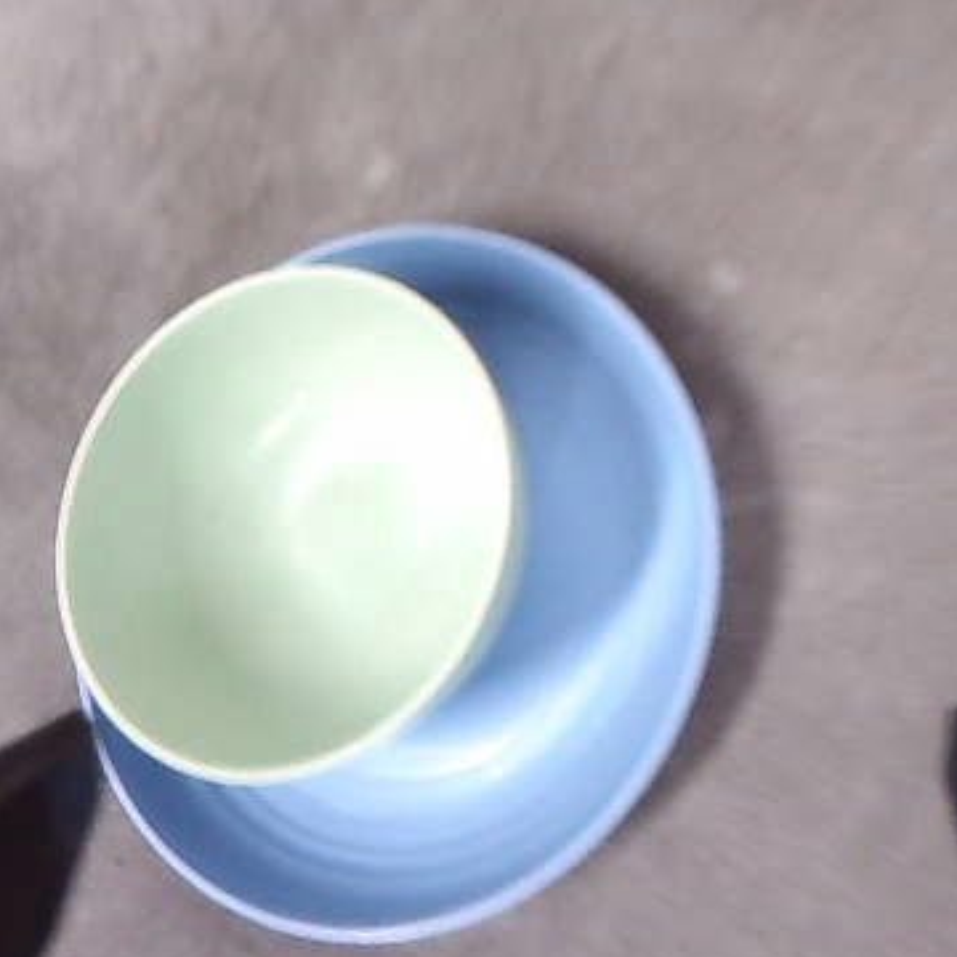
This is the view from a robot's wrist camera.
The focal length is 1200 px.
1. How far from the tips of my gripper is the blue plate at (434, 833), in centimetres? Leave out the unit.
21.5
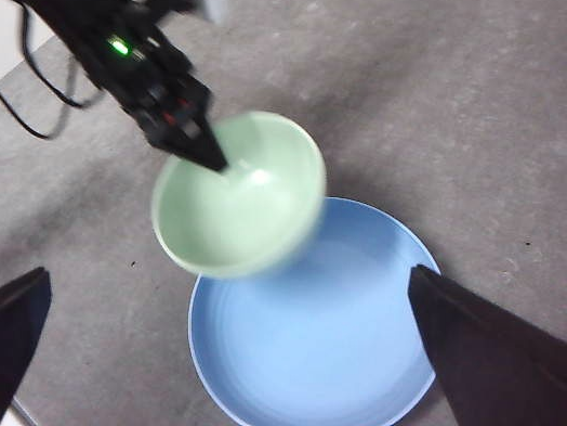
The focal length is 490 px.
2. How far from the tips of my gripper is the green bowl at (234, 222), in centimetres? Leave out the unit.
27.9
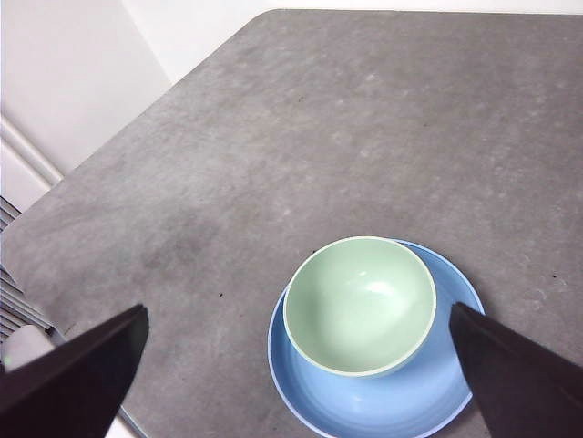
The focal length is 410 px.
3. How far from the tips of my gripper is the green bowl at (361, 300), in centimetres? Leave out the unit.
30.4
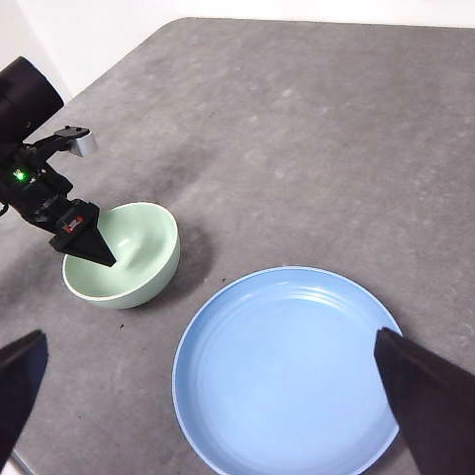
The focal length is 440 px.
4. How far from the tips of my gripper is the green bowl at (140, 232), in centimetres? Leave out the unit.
43.0
